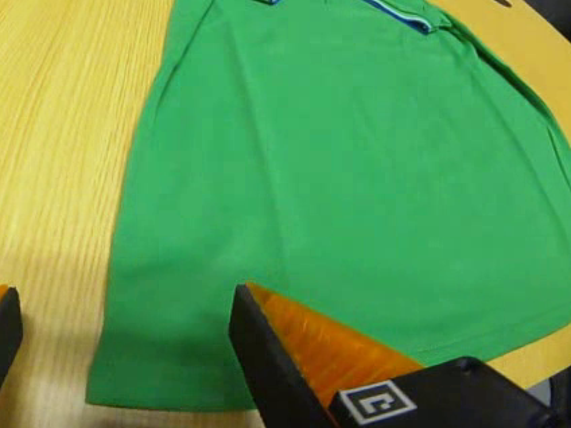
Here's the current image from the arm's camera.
Please identify which of the point at column 300, row 310 and the point at column 218, row 318 is nearest the camera. Return JSON.

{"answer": "point at column 300, row 310"}

Where along the depth axis is the point at column 179, row 129, counting from the camera (cm)? Return JSON.

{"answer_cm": 22.5}

How far from the camera would you say the point at column 46, row 77 is (cm)? Return JSON.

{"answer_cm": 21.7}

Estimate, in the real 3D scene, the distance from the point at column 179, row 129 to the point at column 300, row 310. [cm] Return JSON.

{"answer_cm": 13.6}

Compare the point at column 454, row 354 with the point at column 430, row 234: which one is closer to the camera? Return JSON.

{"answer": "point at column 454, row 354"}

Give the depth of the point at column 187, row 176 relative to the camera. [cm] Return JSON.

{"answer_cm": 20.9}

Checking: how far is the point at column 454, row 354 from the point at column 187, row 176 (cm)? Return JSON.

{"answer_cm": 17.4}

